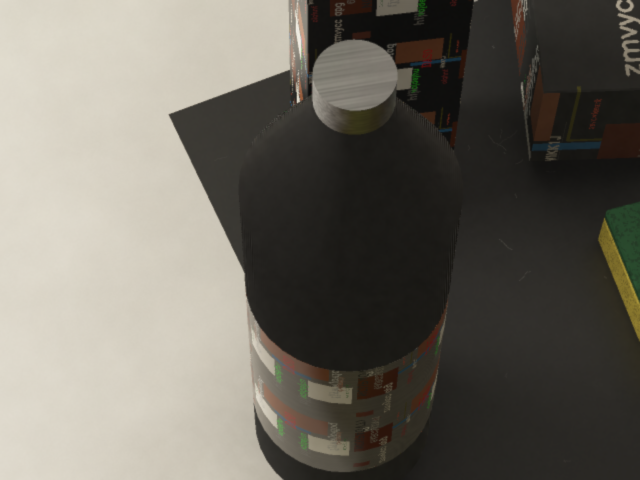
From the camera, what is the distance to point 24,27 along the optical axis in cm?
102.4

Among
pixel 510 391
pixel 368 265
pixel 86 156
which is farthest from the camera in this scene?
pixel 86 156

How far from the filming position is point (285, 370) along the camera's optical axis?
77.2 centimetres

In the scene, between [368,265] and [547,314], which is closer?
[368,265]

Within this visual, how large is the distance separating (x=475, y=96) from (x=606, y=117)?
0.087 metres

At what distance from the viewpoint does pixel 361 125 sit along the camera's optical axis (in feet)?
2.092

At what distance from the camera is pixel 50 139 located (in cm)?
98.8

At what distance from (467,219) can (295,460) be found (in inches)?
7.15

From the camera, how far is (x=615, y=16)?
0.944m

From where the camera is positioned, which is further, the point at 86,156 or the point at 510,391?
the point at 86,156

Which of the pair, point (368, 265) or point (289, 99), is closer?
point (368, 265)

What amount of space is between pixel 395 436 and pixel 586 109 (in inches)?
8.54

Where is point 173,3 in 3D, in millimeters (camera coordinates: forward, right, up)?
(1032, -84, 135)

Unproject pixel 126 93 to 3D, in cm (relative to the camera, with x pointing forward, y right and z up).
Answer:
(100.3, -10.8, 8.2)

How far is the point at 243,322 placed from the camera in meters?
0.935

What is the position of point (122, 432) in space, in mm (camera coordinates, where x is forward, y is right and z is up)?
(906, -99, -97)

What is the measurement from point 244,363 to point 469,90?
20.7 centimetres

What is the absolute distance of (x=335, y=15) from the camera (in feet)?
2.619

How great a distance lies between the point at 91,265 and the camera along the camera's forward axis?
951mm

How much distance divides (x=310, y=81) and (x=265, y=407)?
6.03 inches

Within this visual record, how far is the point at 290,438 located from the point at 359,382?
87mm

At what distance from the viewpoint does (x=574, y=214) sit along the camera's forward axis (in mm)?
966

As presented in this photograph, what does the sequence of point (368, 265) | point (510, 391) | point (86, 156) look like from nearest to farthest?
point (368, 265)
point (510, 391)
point (86, 156)
